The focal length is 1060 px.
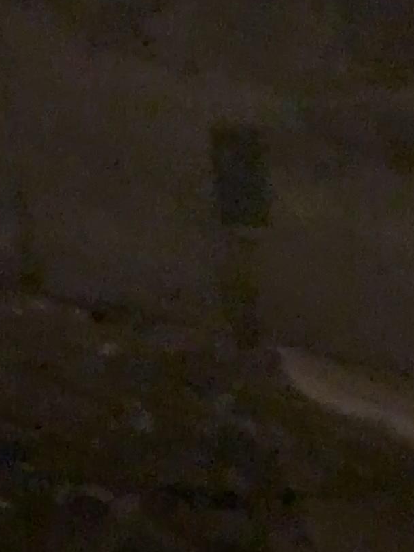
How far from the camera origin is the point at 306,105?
9.77 ft

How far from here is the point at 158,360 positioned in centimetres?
311

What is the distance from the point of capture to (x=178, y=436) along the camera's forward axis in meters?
2.74

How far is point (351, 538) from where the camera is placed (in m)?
2.39

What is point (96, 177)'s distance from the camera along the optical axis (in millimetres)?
3185

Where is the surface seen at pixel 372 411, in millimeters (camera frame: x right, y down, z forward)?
(455, 370, 2968)

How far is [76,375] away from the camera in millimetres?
2953

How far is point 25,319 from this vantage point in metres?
3.19

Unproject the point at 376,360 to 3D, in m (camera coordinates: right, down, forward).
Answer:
(0.50, 0.25, 3.18)

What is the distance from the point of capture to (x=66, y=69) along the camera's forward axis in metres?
3.10

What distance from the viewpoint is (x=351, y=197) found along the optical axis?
304 centimetres
